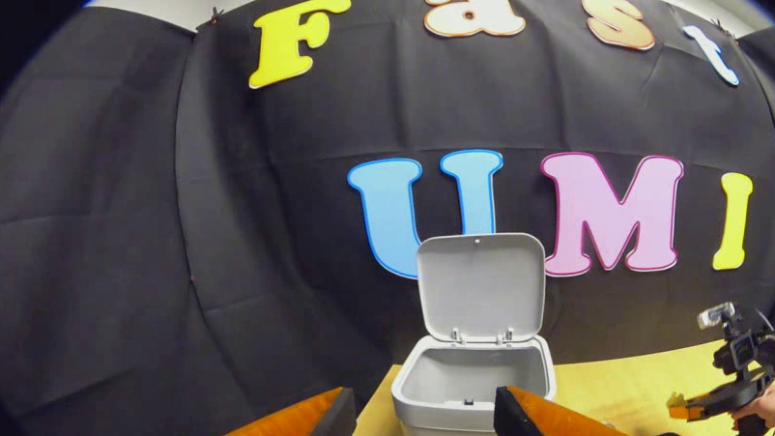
Query: I need the width of the lid @ 478,270. Round it.
Result: 20 cm
Query: Guess how far the lid @ 478,270 is from the lens. Round it.
Result: 46 cm
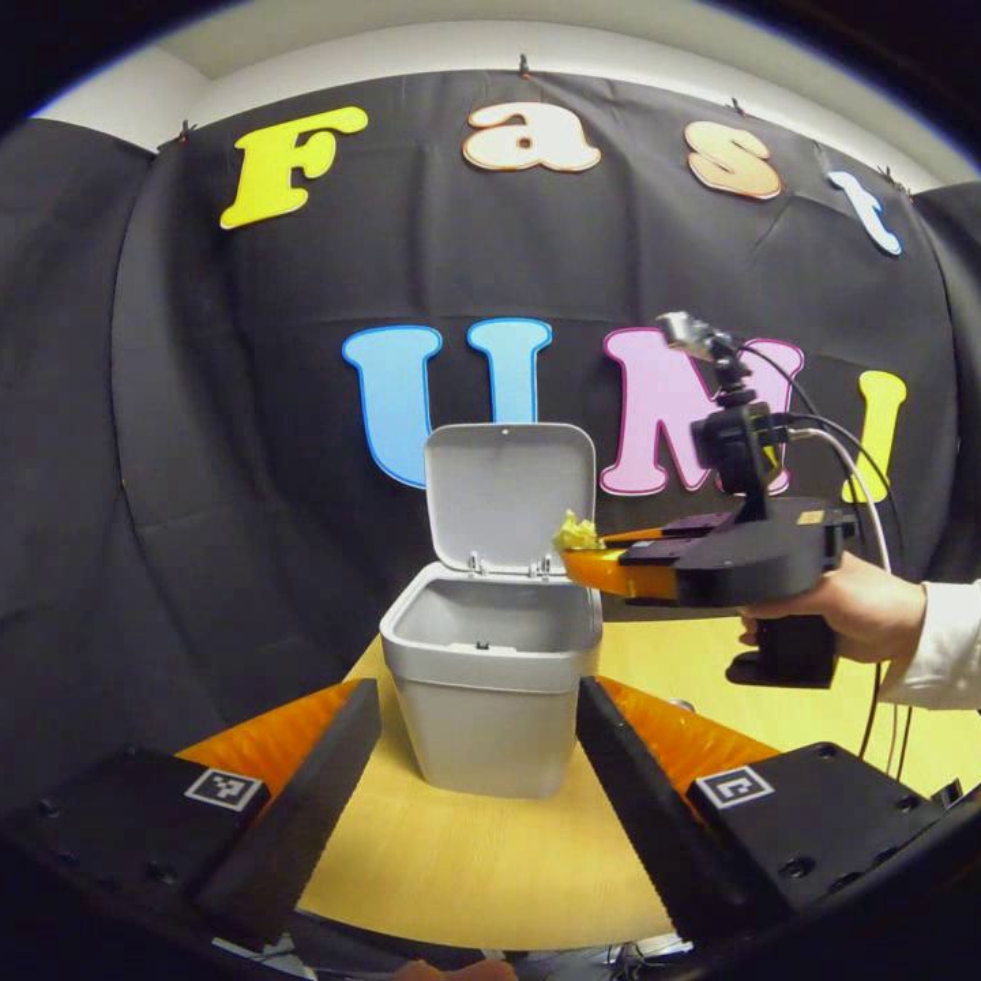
Query: Guess how far the lid @ 506,468 is from the lens. Round it.
Result: 49 cm
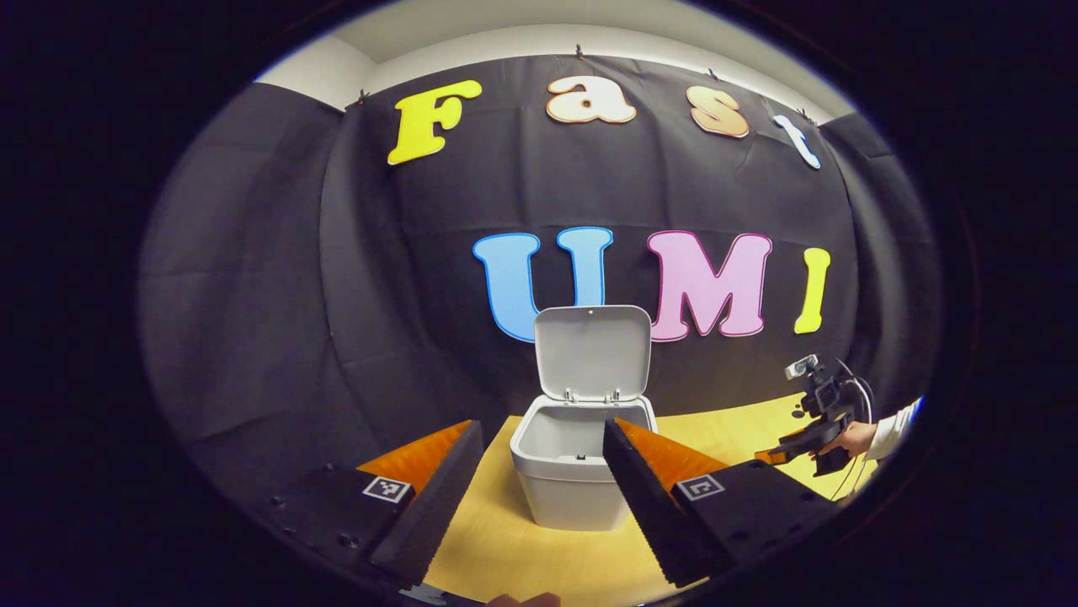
Query: Guess how far the lid @ 593,338 is from the lens. Round it.
Result: 45 cm
